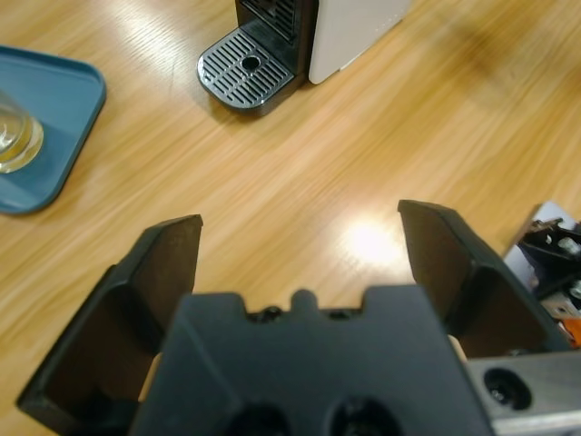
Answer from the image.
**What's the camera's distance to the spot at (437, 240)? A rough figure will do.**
9 centimeters, roughly.

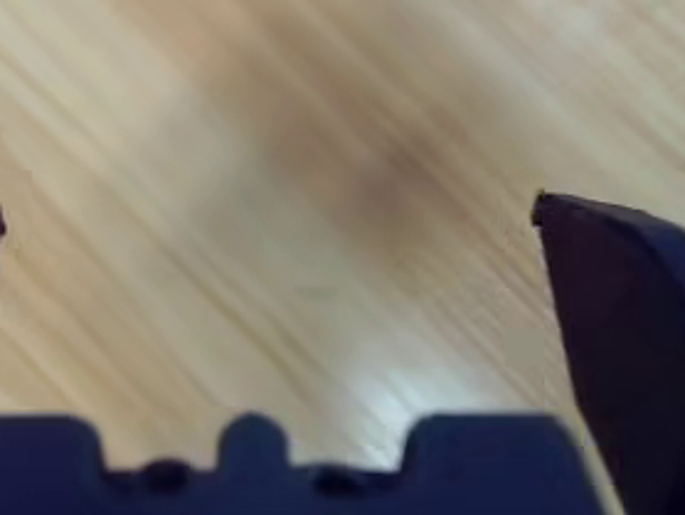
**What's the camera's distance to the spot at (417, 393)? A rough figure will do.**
26 centimeters, roughly.

